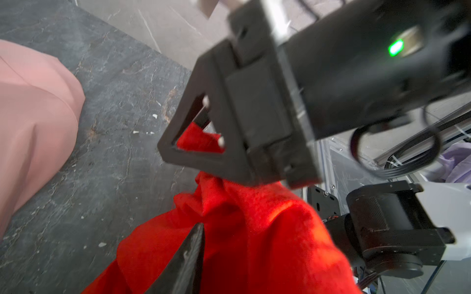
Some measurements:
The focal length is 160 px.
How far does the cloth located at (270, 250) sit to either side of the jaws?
17 millimetres right
